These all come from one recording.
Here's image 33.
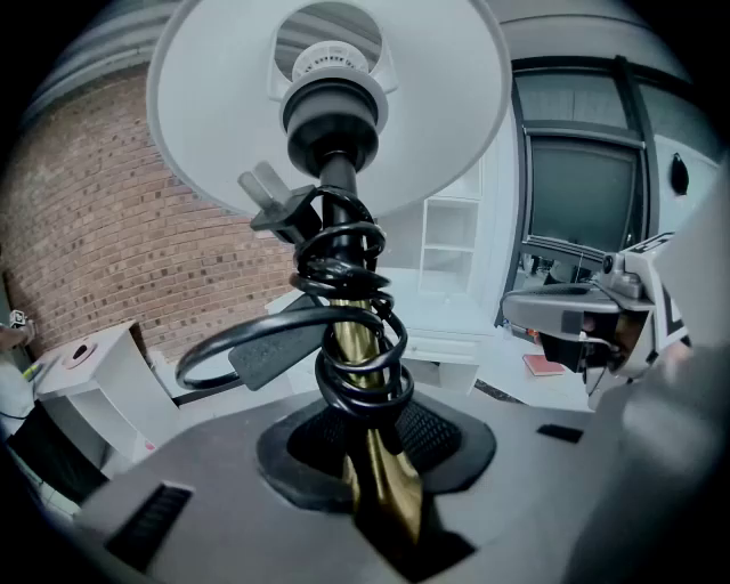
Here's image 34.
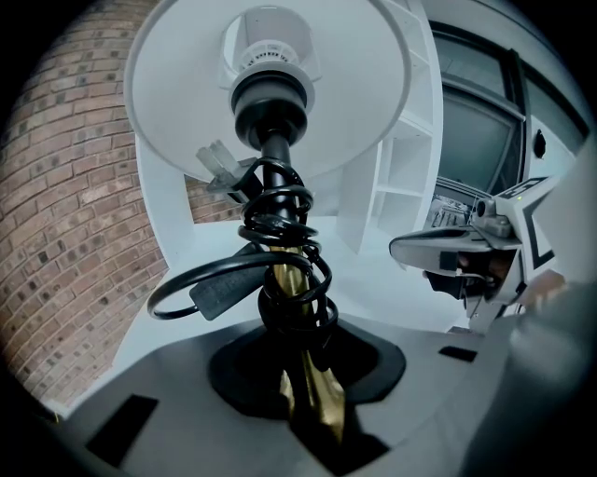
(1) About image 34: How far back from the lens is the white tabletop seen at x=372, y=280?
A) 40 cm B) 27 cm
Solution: A
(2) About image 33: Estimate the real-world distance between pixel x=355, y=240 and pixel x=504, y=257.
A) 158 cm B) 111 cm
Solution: B
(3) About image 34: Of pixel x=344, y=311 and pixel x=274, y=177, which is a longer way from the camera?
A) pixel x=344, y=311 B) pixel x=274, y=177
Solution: A
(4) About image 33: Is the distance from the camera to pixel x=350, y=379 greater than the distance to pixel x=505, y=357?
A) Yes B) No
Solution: B
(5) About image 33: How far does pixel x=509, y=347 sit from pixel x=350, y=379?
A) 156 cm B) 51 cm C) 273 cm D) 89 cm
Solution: A
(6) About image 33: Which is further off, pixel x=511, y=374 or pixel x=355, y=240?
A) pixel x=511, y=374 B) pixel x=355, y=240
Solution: A
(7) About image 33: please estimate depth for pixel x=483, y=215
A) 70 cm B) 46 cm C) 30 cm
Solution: A
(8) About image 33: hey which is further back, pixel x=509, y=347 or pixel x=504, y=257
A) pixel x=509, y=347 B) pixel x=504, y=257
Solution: A
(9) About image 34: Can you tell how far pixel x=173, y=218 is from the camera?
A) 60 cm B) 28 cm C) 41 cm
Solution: C
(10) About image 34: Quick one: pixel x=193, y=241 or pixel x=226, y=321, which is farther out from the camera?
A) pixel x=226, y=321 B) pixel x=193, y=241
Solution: B
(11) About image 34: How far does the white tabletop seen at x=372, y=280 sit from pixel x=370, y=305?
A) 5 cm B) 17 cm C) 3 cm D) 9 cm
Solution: D
